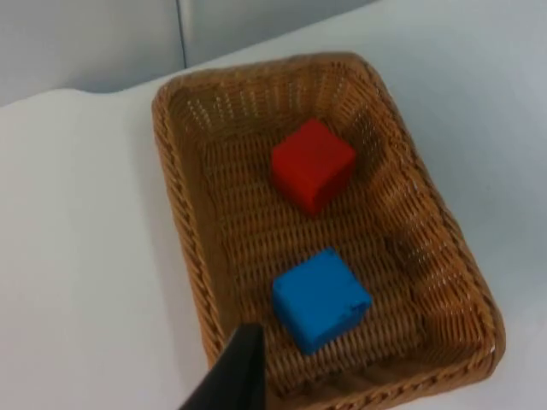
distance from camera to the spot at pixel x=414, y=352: 39.1 centimetres
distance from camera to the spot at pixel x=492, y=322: 35.2 centimetres
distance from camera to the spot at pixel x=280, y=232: 43.4 centimetres
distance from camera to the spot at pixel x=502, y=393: 39.6 centimetres
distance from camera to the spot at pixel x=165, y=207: 45.0 centimetres
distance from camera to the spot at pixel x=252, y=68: 44.6 centimetres
